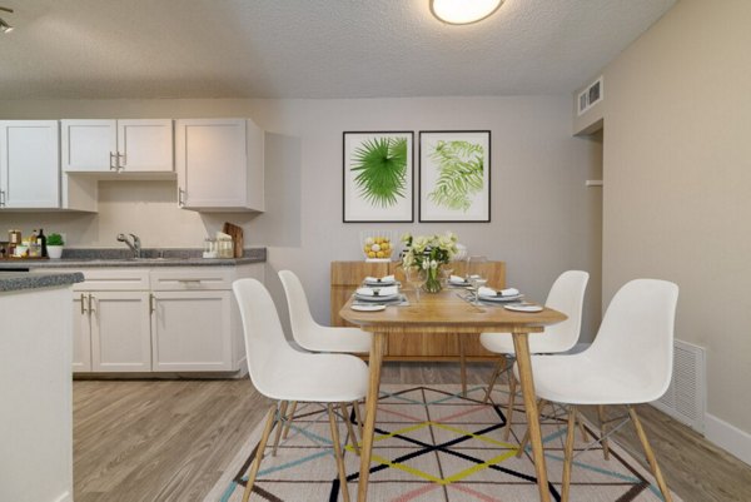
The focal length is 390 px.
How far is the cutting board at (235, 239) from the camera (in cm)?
373.2
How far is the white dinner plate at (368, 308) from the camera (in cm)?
161.1
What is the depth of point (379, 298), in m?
1.808
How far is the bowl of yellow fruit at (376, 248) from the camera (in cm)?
354.1
